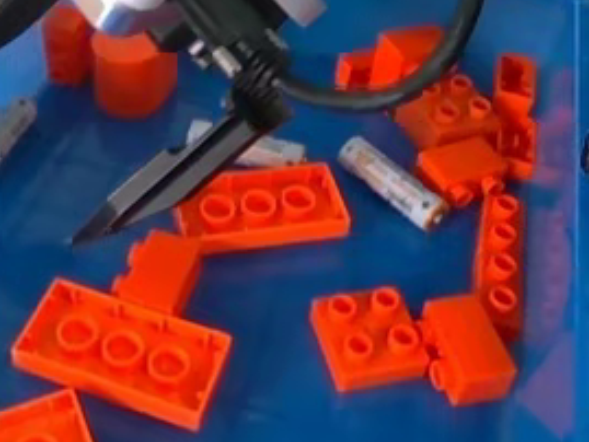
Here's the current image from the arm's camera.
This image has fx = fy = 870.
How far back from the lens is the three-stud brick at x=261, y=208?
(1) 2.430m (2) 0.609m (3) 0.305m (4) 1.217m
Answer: (3)
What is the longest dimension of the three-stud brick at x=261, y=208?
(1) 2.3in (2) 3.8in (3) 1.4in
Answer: (1)
